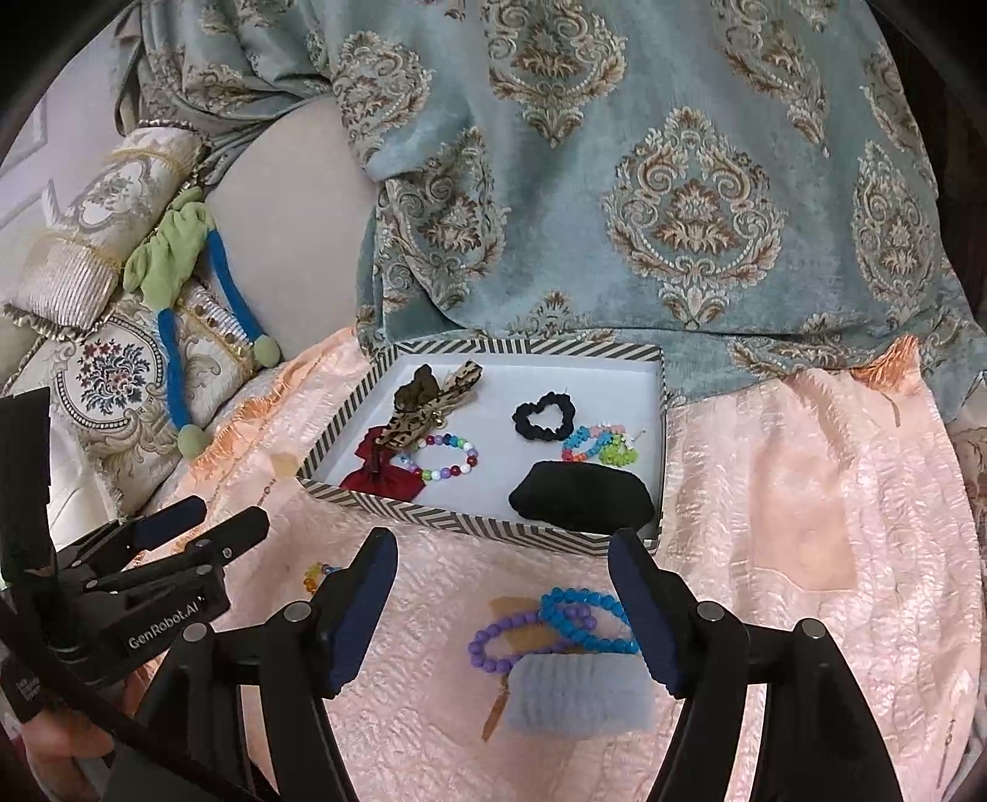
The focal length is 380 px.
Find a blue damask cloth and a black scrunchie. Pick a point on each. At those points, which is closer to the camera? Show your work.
Blue damask cloth: pixel (704, 179), depth ≈ 30.2 cm
Black scrunchie: pixel (532, 432), depth ≈ 35.4 cm
Depths: 30.2 < 35.4
Closer: blue damask cloth
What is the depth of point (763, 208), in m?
0.28
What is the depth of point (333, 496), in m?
0.33
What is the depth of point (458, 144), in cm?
37.9
